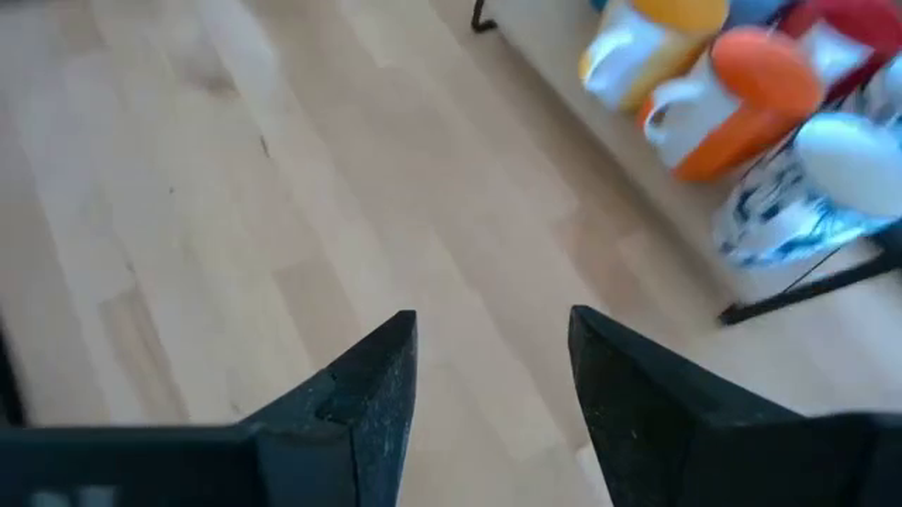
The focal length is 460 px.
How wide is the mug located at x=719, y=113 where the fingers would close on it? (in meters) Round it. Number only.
0.08
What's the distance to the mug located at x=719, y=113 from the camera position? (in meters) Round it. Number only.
0.33
